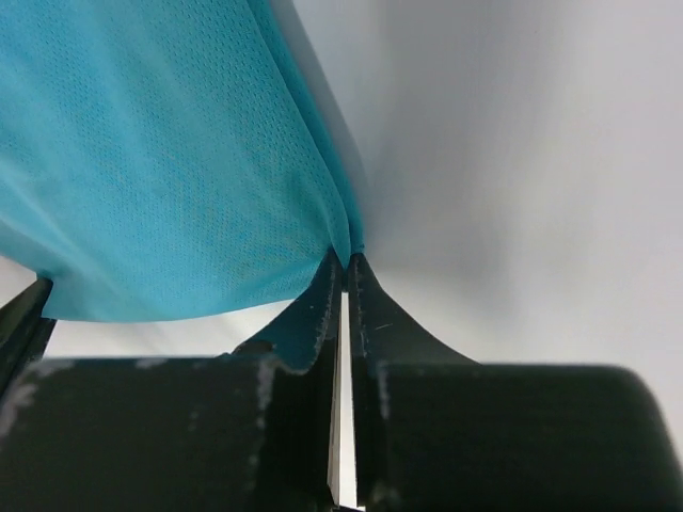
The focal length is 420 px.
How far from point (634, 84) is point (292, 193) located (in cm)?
9.3

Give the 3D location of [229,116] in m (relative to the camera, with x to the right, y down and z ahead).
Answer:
(-0.035, -0.042, 0.124)

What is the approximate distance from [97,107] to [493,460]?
0.157 metres

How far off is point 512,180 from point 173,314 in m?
0.168

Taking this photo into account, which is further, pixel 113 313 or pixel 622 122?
pixel 113 313

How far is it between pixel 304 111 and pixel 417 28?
39 millimetres

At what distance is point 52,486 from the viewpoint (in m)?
0.030

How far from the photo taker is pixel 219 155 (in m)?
0.135

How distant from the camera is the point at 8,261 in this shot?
0.232m

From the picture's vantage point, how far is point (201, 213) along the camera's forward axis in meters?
0.155

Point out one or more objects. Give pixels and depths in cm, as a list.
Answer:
- cloth (160,160): 14.5 cm

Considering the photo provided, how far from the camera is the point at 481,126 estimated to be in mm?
106

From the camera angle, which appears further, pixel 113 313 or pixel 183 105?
pixel 113 313

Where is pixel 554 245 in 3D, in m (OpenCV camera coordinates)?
(0.058, -0.004, 0.117)

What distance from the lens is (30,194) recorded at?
17.5 cm

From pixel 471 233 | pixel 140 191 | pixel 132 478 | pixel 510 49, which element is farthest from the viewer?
pixel 140 191

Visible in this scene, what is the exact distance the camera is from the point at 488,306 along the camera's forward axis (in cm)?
13.6

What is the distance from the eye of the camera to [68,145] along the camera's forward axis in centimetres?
15.2
